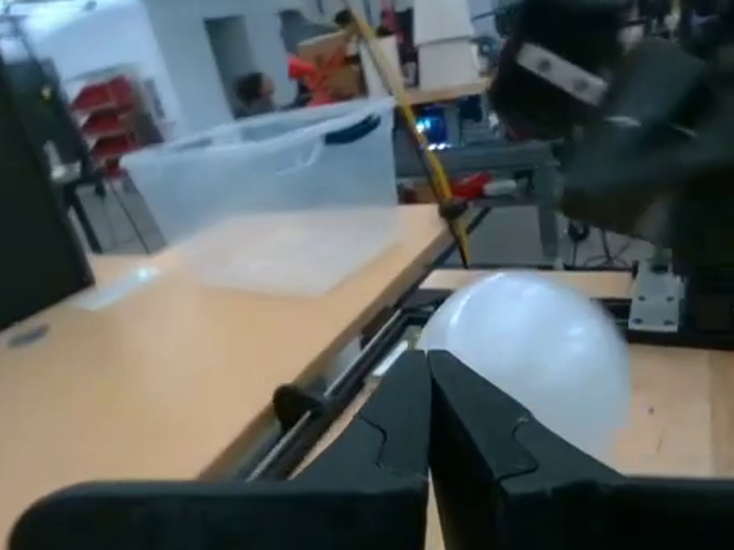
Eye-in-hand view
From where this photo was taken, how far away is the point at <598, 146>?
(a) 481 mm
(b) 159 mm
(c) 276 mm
b

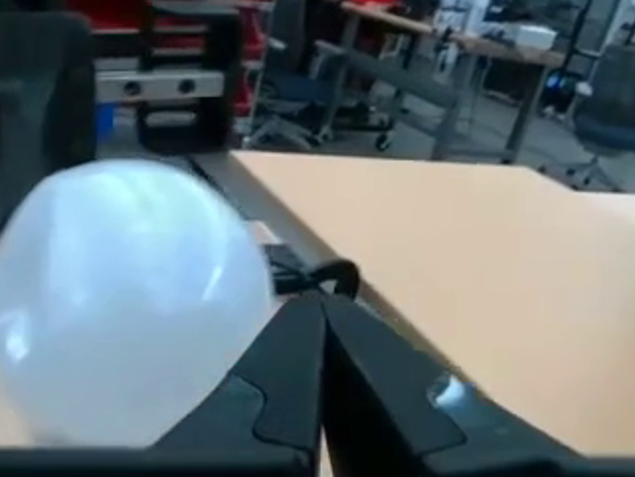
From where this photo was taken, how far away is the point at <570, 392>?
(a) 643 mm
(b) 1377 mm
a

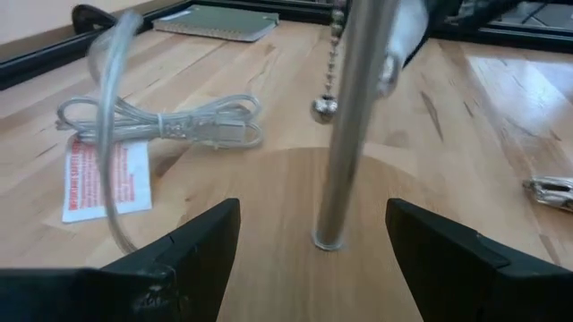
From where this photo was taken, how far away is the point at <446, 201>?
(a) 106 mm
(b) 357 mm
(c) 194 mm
c

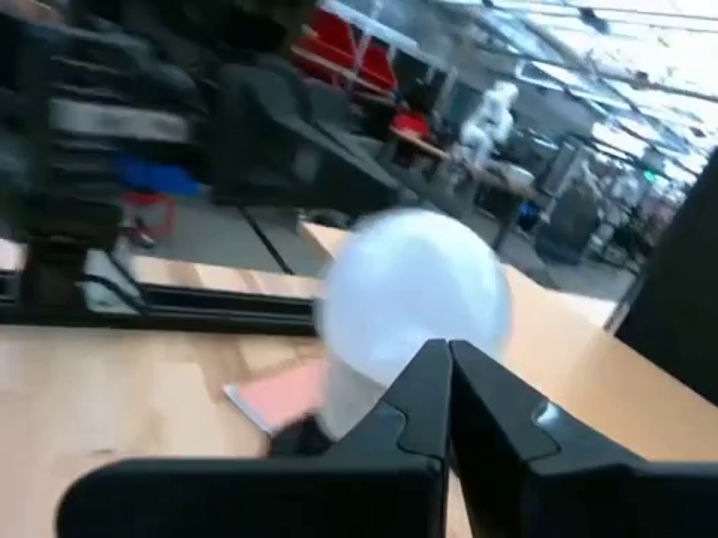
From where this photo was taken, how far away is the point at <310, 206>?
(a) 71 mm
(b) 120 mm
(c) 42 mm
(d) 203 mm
d

